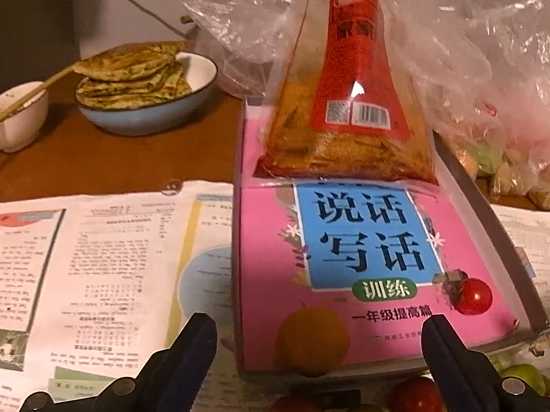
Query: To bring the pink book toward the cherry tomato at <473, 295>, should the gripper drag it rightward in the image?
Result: Yes
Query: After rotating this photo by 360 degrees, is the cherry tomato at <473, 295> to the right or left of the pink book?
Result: Right
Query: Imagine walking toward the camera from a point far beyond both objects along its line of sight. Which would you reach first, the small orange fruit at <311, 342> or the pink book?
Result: The pink book
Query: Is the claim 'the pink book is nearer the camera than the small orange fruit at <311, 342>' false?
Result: Yes
